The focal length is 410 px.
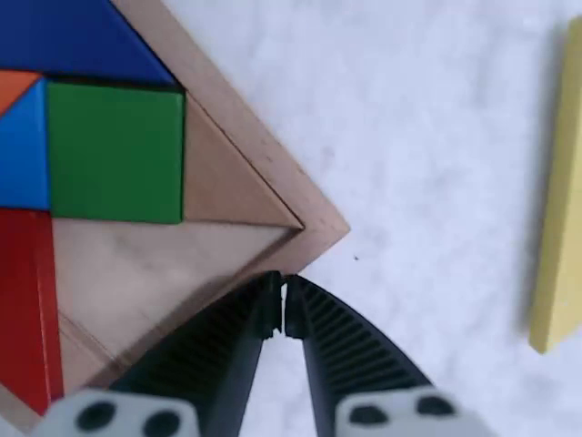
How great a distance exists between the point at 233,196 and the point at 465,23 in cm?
8.1

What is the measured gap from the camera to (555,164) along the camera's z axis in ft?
0.40

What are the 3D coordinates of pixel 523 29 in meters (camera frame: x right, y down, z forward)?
(0.062, -0.053, 0.114)

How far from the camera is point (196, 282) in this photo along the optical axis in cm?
12.9

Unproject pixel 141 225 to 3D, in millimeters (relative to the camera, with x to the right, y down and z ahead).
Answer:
(-48, 2, 125)

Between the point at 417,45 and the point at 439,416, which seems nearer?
the point at 439,416

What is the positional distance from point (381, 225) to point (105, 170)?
82mm

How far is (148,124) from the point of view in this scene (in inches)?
4.52

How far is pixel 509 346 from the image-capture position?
135mm

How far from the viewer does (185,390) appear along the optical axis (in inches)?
3.25

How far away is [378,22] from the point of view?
11.4cm

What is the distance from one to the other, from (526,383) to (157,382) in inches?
4.75

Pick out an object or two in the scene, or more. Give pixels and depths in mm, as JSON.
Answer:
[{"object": "tray", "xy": [244, 127], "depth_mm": 117}]

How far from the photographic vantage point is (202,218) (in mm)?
123

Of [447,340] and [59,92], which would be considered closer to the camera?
[59,92]

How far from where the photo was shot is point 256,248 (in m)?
0.13

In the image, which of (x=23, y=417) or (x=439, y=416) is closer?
(x=439, y=416)

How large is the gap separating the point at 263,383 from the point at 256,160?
0.07m
